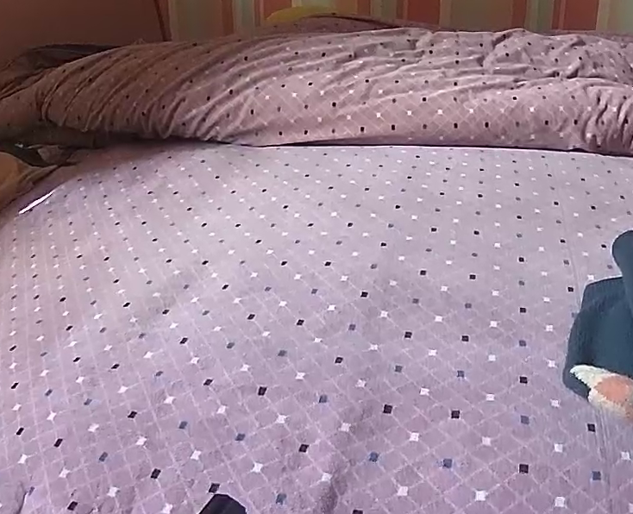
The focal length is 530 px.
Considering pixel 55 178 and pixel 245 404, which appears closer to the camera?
pixel 245 404

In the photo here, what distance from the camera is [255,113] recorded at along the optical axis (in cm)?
99.0

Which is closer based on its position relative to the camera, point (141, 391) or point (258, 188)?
point (141, 391)

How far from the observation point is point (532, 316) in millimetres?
484

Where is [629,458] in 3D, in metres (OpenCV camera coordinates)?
(0.222, 0.143, 0.316)

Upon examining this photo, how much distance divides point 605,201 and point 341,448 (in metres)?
0.554

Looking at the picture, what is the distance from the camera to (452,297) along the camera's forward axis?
524 mm

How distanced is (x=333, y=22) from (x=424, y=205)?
82.0 cm

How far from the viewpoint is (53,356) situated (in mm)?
515

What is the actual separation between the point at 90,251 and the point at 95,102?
0.532 m

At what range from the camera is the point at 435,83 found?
92.6cm

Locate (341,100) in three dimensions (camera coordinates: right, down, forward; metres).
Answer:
(0.033, -0.283, 0.944)

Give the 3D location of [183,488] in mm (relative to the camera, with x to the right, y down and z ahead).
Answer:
(-104, 159, 354)

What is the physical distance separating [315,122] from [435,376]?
2.110 feet

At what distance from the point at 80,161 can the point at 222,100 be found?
1.251 feet

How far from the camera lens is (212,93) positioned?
3.336 ft

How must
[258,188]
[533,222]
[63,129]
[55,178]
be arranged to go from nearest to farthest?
1. [533,222]
2. [258,188]
3. [55,178]
4. [63,129]

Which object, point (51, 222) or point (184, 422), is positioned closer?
point (184, 422)

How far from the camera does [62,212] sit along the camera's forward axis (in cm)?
88.9

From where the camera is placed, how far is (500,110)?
87.3 centimetres

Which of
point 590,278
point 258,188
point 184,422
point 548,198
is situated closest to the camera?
point 184,422

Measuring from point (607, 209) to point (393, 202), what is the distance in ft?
0.977

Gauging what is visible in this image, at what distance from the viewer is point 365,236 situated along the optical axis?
2.133ft
